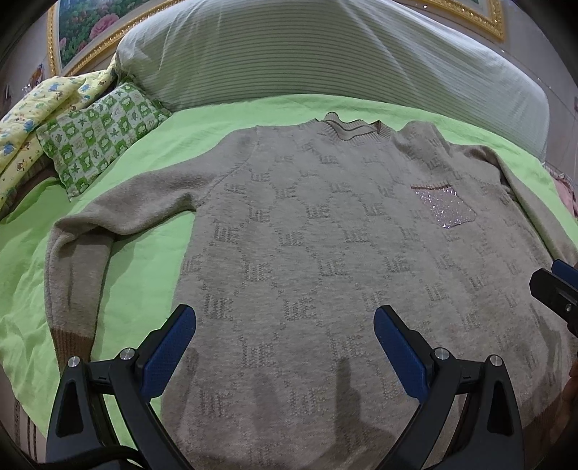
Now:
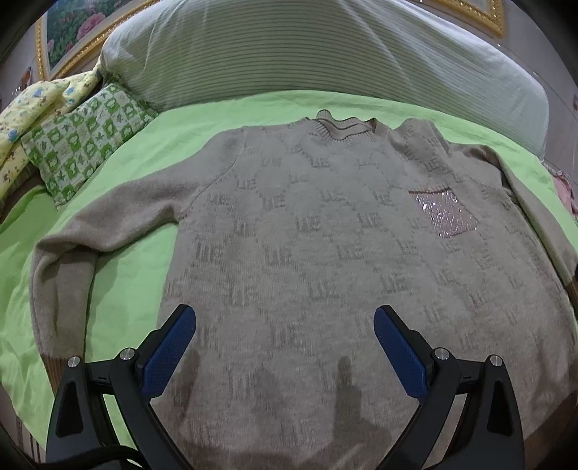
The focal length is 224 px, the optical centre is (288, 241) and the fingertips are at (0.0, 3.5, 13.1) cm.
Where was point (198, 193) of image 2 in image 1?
[215, 183]
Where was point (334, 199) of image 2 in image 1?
[341, 191]
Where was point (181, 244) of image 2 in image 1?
[199, 227]
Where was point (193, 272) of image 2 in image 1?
[211, 250]
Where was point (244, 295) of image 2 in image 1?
[258, 271]
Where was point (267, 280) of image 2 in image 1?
[280, 258]
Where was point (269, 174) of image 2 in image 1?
[282, 169]
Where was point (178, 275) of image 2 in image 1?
[197, 253]
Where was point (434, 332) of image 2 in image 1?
[437, 309]
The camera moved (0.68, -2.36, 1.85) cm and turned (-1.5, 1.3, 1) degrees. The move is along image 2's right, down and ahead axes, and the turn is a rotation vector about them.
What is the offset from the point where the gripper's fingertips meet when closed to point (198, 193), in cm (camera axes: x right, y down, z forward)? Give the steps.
Same point in image 1: (215, 183)
Lens distortion: too large to triangulate
Estimated depth ≈ 26.9 cm
Right of the camera ≈ -11.7 cm
Down from the camera ≈ -6.2 cm
Offset = (right, down, depth) - fingertips = (-11.7, -6.2, 26.9) - (0.0, 3.5, 13.1) = (-11.7, -9.7, 13.8) cm
Between the fingers? no
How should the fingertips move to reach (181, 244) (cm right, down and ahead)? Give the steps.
Same point in image 1: (199, 227)
Lens distortion: too large to triangulate
Estimated depth ≈ 21.4 cm
Right of the camera ≈ -11.1 cm
Down from the camera ≈ 0.3 cm
Offset = (right, down, depth) - fingertips = (-11.1, 0.3, 21.4) - (0.0, 3.5, 13.1) = (-11.1, -3.2, 8.3) cm
Between the fingers? no
